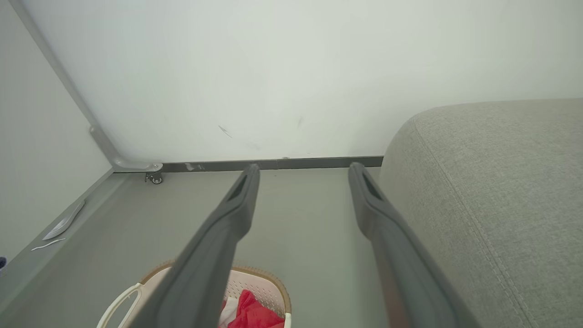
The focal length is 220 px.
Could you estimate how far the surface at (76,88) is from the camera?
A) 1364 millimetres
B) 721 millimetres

B) 721 millimetres

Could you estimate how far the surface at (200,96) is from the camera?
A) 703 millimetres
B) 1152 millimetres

A) 703 millimetres

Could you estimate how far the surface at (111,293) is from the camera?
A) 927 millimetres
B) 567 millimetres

B) 567 millimetres

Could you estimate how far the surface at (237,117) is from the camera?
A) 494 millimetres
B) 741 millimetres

B) 741 millimetres

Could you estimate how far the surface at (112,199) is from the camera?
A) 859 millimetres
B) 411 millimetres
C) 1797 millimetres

A) 859 millimetres

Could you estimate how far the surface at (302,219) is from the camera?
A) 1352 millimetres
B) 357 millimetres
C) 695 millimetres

C) 695 millimetres

